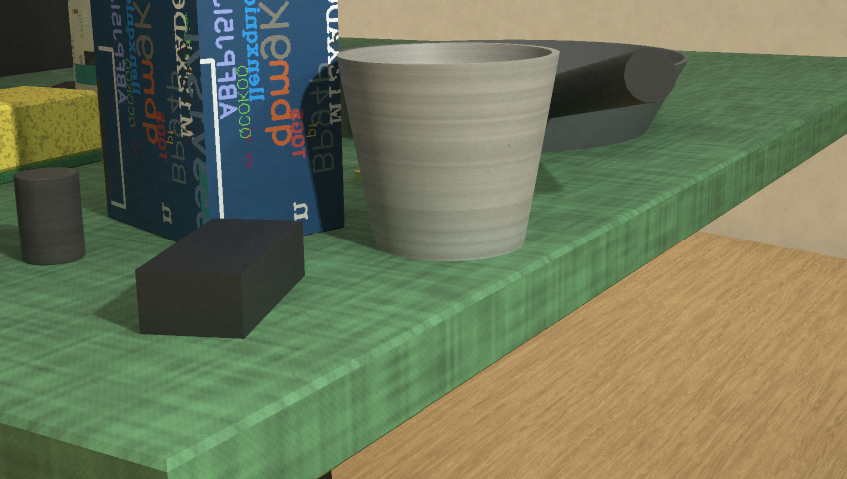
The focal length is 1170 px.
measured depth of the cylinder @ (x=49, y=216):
0.444 metres.
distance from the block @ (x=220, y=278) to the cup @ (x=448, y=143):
0.109 metres.
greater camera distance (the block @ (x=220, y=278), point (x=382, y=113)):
Point (x=382, y=113).
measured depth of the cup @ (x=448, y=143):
0.427 metres.
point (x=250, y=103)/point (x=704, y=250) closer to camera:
Point (x=250, y=103).
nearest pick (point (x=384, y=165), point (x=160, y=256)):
Point (x=160, y=256).
